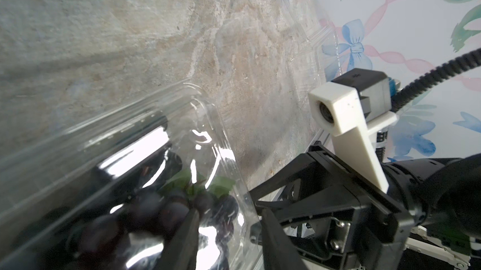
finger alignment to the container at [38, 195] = Left 10.8 centimeters / up 0.0 centimeters
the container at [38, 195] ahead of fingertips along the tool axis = 1.2 centimeters
